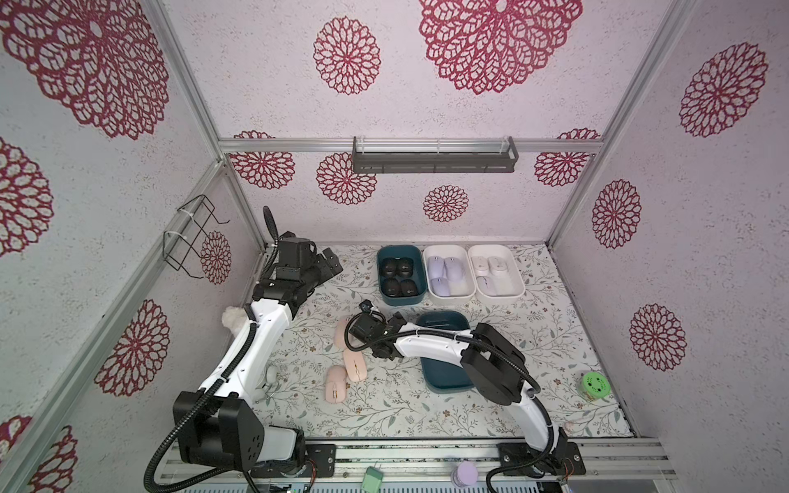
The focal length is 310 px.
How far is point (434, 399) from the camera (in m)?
0.854
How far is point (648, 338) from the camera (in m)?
0.818
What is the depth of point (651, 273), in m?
0.814
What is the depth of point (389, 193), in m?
1.110
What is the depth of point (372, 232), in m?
1.249
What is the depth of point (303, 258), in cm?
62.7
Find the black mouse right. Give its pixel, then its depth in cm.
(387, 266), 113.0 cm
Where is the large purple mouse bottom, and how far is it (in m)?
(455, 267), 1.121 m
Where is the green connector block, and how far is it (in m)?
(373, 477), 0.711 m
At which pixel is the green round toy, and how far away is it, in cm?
(594, 385), 83.0 cm
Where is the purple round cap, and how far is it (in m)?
(464, 474), 0.658 m
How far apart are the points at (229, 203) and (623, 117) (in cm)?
125.1
